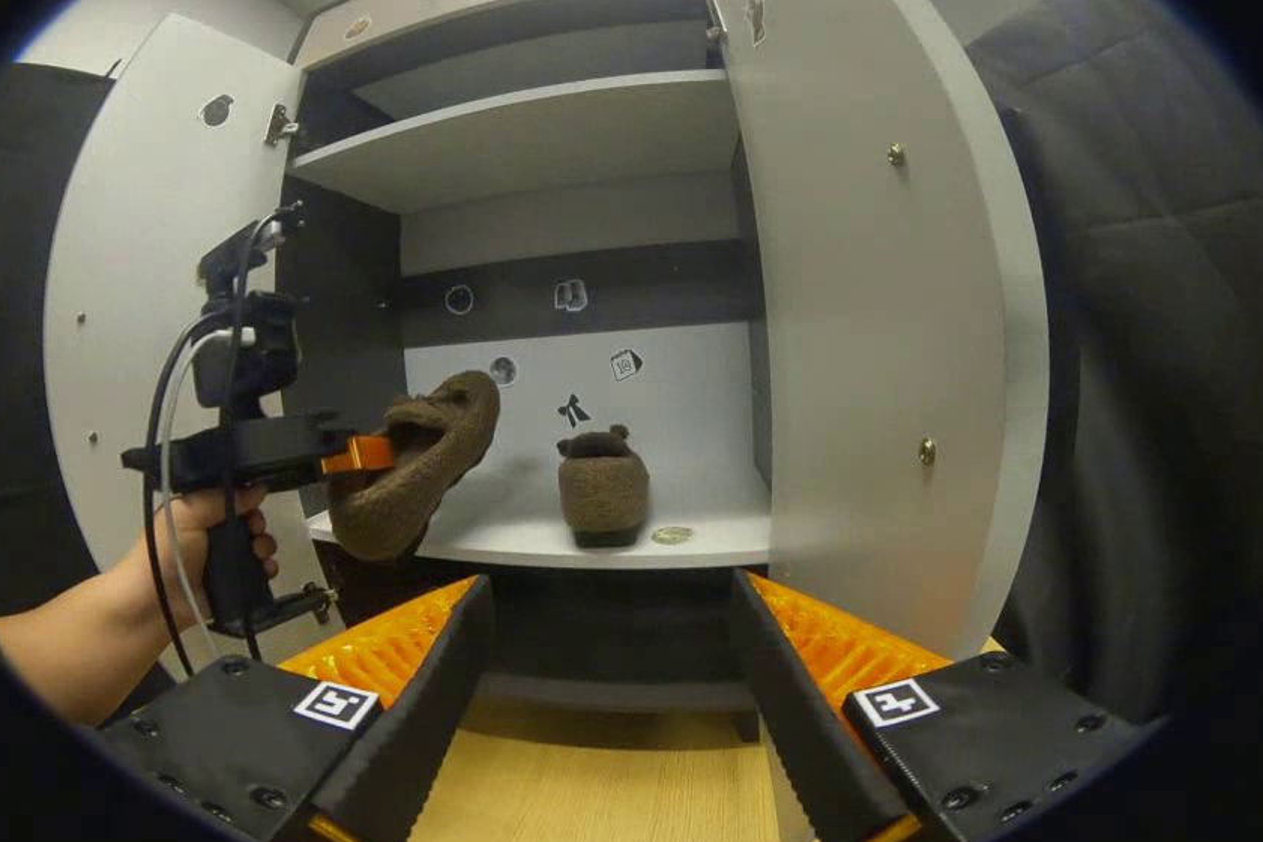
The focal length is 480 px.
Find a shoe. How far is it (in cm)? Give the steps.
Pixel: (599, 473)
Opposite edges: (559, 488), (647, 484)
Size in pixels = √((647 - 559)² + (488 - 484)²) = 88 px
Real size ≈ 7.8 cm
Distance = focal length × real size / size in pixels = 480 × 7.8 / 88 = 42.5 cm
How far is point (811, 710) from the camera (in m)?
0.066
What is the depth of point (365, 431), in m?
0.551
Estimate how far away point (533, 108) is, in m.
0.381
